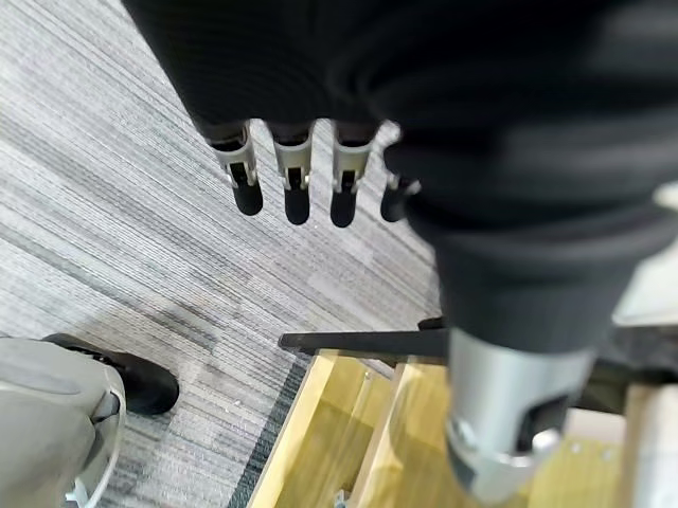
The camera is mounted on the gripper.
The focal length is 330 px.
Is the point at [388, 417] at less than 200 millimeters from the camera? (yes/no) no
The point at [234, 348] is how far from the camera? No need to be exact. 504 millimeters
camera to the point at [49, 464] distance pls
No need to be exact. 176 millimeters
